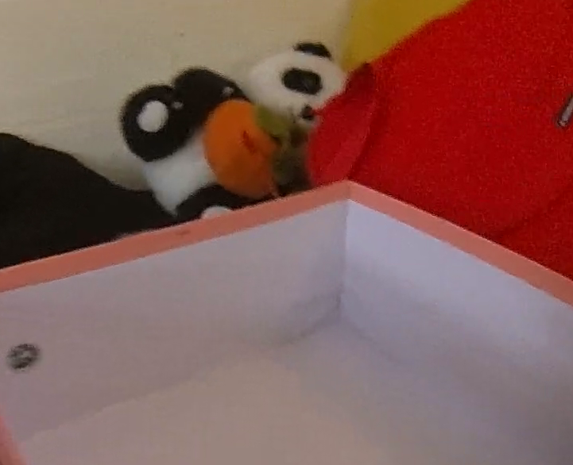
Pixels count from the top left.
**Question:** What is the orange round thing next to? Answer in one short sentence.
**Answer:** It is next to the black-and-white plush toys.

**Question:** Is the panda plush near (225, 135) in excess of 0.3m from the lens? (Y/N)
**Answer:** Y

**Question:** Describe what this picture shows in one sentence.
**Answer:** An open, pale-lined box with a pinkish rim sits in front of black-and-white plush toys, an orange round thing, something black and a large red item.

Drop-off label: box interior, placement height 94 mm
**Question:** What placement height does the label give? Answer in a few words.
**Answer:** 94 mm

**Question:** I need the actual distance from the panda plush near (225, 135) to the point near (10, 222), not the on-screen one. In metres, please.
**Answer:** 0.263m

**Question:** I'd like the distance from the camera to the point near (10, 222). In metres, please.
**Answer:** 0.573m

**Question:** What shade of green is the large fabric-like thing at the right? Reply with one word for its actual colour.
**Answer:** Red

